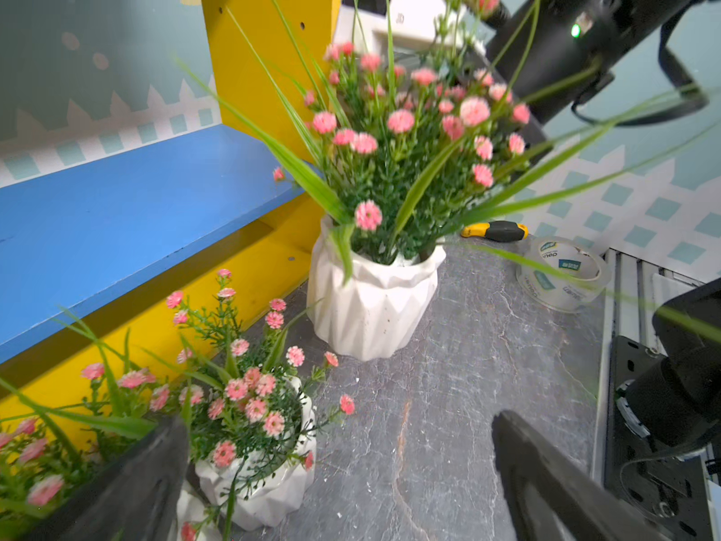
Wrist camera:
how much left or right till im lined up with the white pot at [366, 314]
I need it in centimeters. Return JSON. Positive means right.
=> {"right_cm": 1.8}
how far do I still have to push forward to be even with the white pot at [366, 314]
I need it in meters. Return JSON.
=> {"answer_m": 0.095}
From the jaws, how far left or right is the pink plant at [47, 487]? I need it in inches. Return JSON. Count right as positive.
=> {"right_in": -4.3}
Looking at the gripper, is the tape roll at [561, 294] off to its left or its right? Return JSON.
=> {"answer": "right"}
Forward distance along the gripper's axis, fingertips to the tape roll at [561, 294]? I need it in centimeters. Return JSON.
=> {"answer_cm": 27.9}
